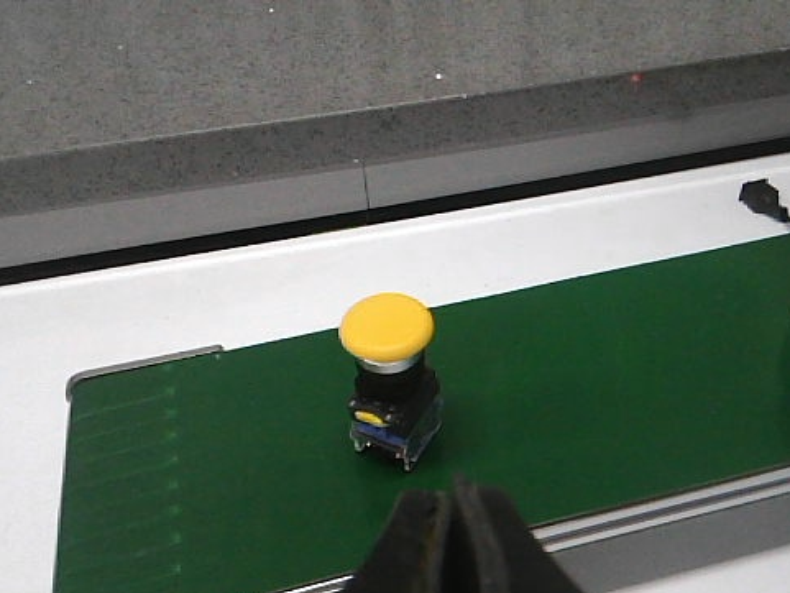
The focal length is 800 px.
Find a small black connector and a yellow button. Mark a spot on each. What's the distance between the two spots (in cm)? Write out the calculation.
Small black connector: pixel (761, 196), depth ≈ 59.7 cm
Yellow button: pixel (388, 327), depth ≈ 32.1 cm
Offset in the image plane ≈ 27.7 cm
Depth offset = 59.7 − 32.1 = 27.6 cm
Distance = √(offset in the image plane² + depth offset²) = √(27.7² + 27.6²) = 39.1 cm
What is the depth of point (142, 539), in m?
0.35
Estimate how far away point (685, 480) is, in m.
0.35
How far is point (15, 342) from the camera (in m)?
0.54
